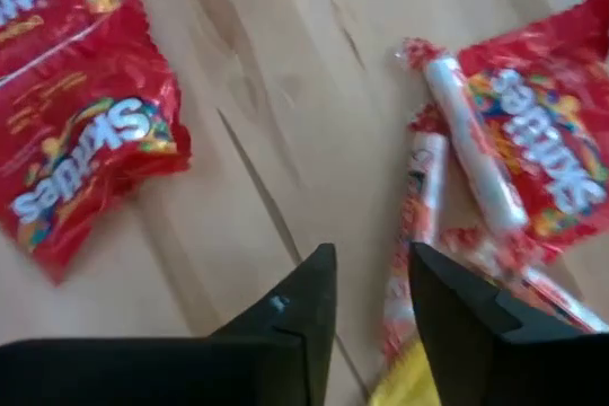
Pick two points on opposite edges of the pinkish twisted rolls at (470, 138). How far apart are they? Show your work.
Real size ≈ 8.0 cm
Endpoints: (422, 40), (516, 231)
Size in pixels = sqrt((516 - 422)^2 + (231 - 40)^2) = 213 px
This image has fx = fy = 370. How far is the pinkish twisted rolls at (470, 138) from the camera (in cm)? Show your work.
Distance from the camera = focal length * real size / size in pixels = 370 * 8.0 / 213 = 13.9 cm
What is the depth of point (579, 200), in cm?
12.8
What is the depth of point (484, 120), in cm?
13.3
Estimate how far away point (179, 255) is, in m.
0.133
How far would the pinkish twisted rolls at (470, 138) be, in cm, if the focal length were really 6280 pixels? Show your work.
Distance from the camera = focal length * real size / size in pixels = 6280 * 8.0 / 213 = 235.9 cm
